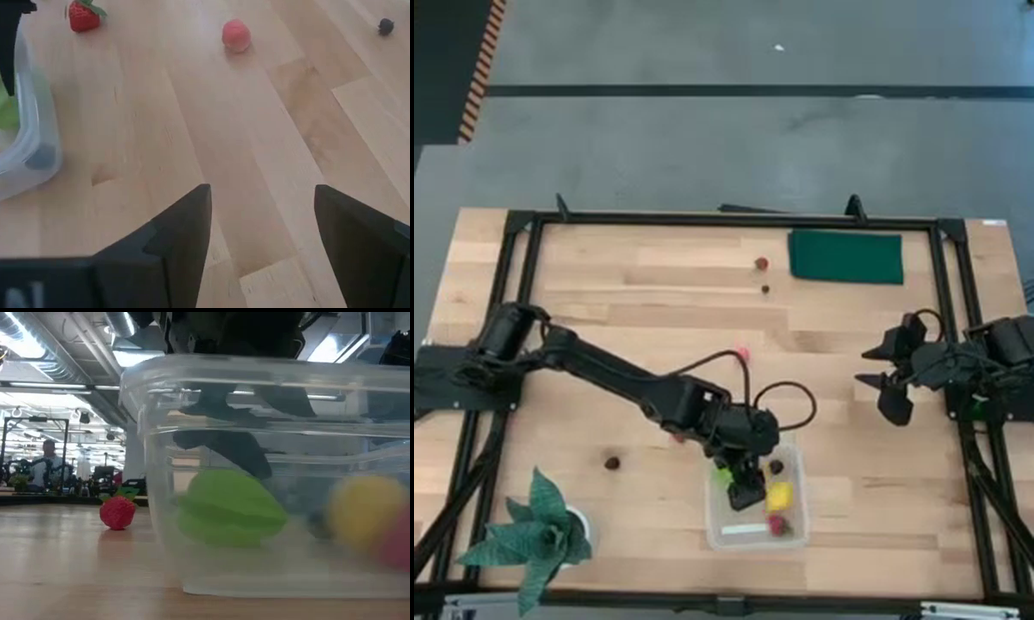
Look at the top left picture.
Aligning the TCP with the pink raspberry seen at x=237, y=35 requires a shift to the left.
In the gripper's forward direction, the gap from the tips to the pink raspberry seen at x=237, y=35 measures 21.2 cm.
